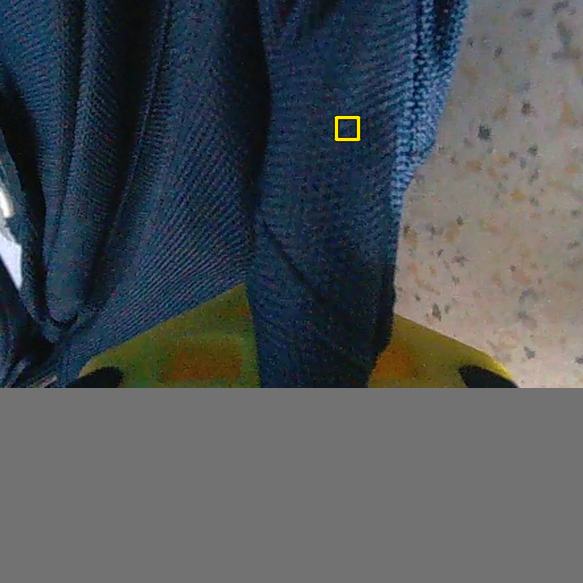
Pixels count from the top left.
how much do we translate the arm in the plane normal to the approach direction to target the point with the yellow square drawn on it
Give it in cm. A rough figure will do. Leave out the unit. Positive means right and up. (1, 4)
